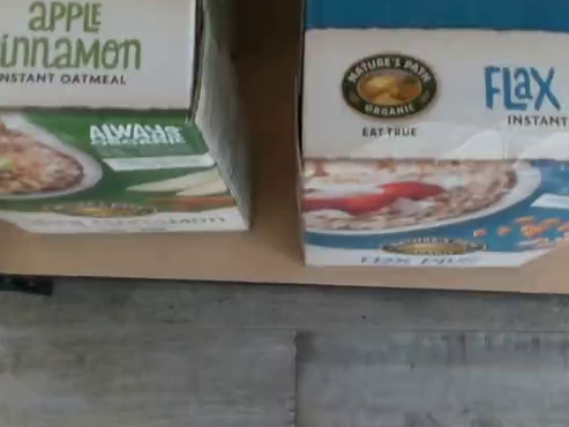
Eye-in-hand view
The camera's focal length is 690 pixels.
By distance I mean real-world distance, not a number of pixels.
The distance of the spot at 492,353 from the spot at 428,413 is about 6.0 centimetres.
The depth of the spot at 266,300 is 48.7 centimetres.
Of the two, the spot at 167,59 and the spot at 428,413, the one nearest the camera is the spot at 167,59.
